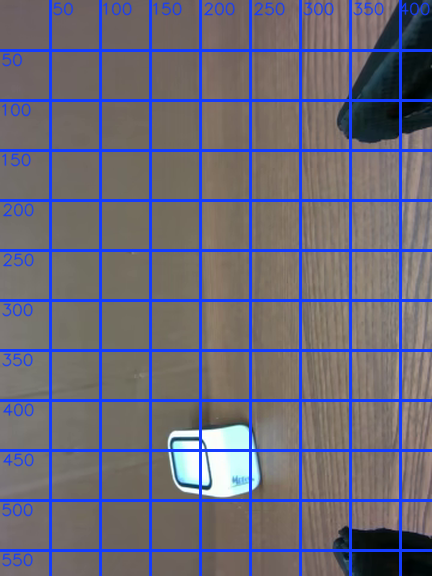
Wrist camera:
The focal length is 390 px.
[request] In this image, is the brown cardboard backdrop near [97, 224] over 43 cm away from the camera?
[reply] yes
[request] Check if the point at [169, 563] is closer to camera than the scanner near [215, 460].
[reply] no
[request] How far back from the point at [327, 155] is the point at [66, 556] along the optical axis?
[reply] 19.9 cm
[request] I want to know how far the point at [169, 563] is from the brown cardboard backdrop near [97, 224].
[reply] 59.3 cm
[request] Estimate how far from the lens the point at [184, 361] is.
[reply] 63.7 cm
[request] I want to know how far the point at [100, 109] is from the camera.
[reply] 56.1 cm
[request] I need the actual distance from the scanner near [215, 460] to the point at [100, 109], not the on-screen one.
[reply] 50.3 cm
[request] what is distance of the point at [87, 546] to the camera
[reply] 58.2 cm
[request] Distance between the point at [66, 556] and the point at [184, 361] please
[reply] 35.7 cm
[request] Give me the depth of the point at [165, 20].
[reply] 59.5 cm
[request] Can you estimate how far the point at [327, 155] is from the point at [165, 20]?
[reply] 38.7 cm
